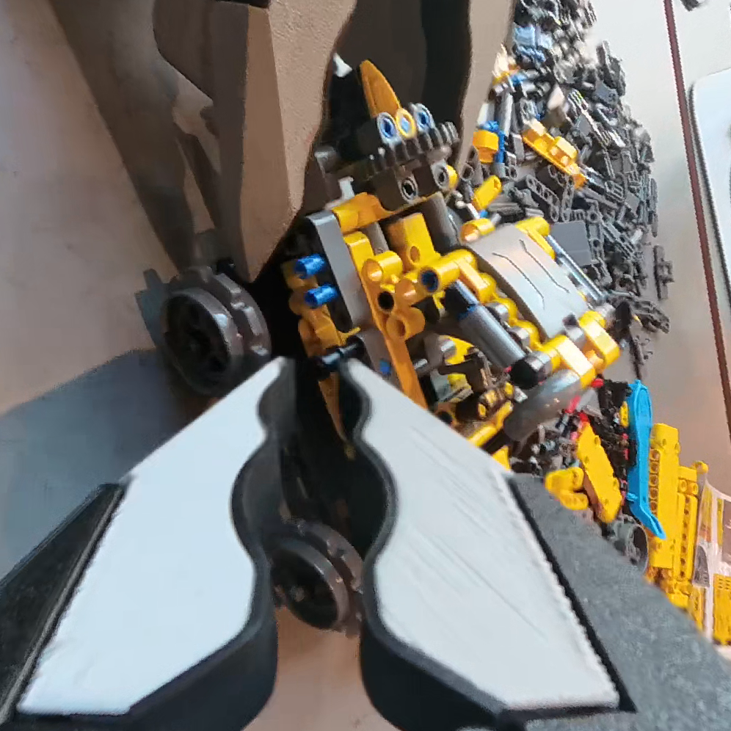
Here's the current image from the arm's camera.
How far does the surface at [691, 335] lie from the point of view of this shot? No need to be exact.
48 cm
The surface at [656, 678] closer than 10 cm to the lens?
yes
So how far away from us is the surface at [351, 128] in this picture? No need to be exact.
18 cm
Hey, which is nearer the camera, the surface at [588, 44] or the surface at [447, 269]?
the surface at [447, 269]
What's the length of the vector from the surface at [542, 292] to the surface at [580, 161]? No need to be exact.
23 cm
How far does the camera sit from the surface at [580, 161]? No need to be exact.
36 cm
